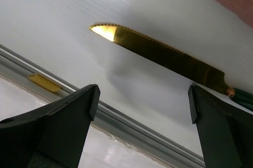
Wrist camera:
To center the gripper on the gold knife located at (160, 51), go left or right?
right

